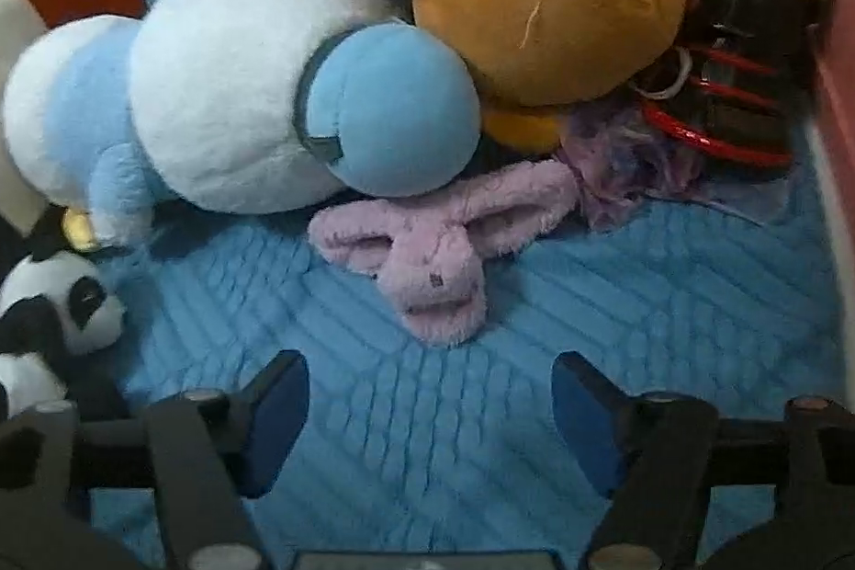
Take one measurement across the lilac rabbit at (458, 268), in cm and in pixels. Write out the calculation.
Physical size ≈ 5.3 cm
Edge pixels: (440, 191), (474, 335)
Size in the image = √((474 − 440)² + (335 − 191)²) = 148 px
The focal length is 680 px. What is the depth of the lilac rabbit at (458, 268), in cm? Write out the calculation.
Depth = focal length × physical size / size in the image = 680 × 5.3 / 148 = 24.4 cm
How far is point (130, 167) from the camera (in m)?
0.27
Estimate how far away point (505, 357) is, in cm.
23.4
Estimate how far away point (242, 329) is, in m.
0.27
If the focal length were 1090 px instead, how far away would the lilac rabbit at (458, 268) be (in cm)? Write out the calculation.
Depth = focal length × physical size / size in the image = 1090 × 5.3 / 148 = 39.0 cm
